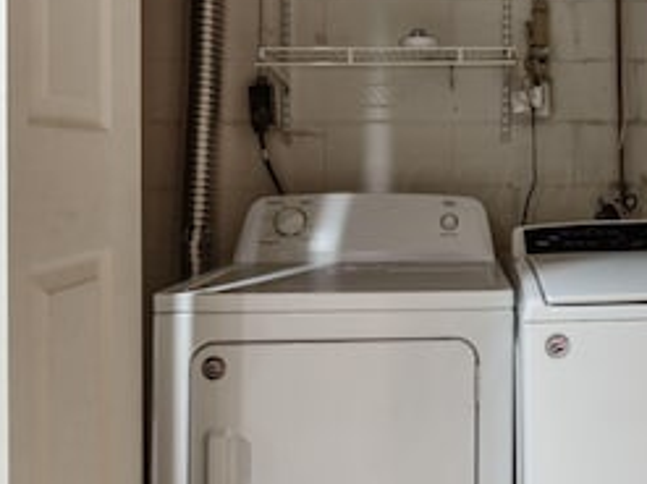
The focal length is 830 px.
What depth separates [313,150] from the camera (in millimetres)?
2493

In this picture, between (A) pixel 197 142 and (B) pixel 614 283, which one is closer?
(B) pixel 614 283

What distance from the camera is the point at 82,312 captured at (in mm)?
1355

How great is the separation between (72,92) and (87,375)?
0.42 meters

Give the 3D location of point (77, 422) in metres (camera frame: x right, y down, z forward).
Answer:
(-0.34, 0.26, 1.35)

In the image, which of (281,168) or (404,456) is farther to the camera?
(281,168)

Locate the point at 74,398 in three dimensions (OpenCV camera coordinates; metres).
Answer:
(-0.34, 0.22, 1.34)

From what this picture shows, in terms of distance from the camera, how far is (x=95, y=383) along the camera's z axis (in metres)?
1.41

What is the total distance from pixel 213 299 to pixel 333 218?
1.92 feet

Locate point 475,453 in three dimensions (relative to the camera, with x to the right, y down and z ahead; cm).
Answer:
(31, 43, 171)

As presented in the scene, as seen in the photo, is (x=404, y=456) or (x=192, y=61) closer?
(x=404, y=456)

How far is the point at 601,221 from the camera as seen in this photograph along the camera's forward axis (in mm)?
2278

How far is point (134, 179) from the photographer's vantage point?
1523 millimetres

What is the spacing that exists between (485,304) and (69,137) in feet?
2.77

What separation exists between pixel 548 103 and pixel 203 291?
118cm

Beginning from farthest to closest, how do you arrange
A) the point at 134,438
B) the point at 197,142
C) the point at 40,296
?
the point at 197,142, the point at 134,438, the point at 40,296

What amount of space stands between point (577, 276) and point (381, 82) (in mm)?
966

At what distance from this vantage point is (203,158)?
7.86ft

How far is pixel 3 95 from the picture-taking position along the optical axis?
1.10 metres

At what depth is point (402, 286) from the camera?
179 centimetres

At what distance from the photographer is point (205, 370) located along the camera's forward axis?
1.76 m

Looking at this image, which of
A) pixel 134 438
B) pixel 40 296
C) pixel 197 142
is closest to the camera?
pixel 40 296

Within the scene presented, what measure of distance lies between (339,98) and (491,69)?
0.45 m
